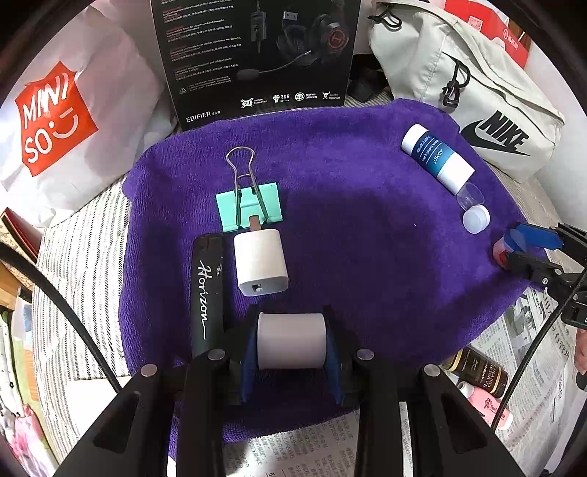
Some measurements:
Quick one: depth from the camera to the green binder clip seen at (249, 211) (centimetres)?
14.6 cm
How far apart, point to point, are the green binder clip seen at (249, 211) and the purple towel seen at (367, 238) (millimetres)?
83 mm
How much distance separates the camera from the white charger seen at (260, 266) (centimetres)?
11.2 cm
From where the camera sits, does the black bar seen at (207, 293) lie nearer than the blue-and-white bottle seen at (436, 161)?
yes
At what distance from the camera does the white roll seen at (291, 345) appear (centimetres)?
9.4 cm
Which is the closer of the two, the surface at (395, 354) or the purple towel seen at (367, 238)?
the surface at (395, 354)
